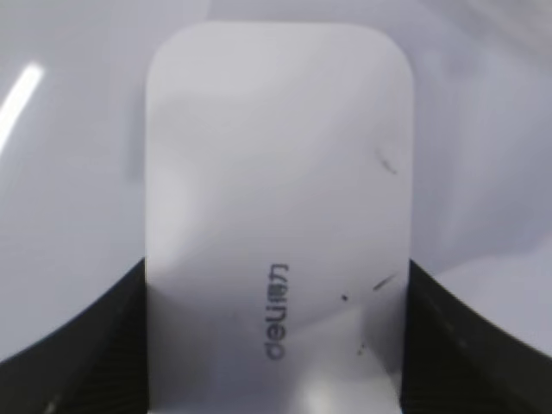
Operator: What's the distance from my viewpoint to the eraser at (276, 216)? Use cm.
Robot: 9.5 cm
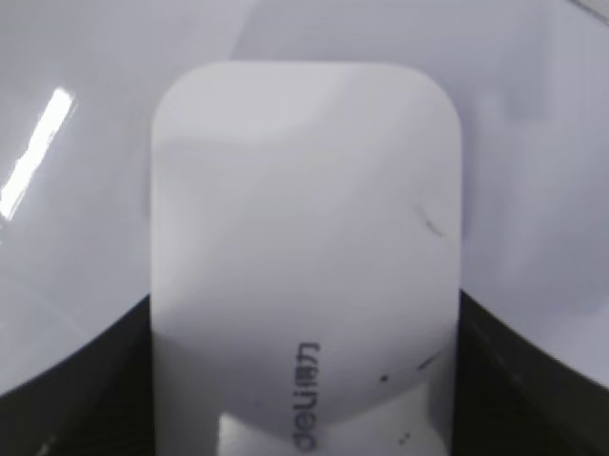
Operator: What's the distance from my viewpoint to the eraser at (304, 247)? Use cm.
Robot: 8.9 cm
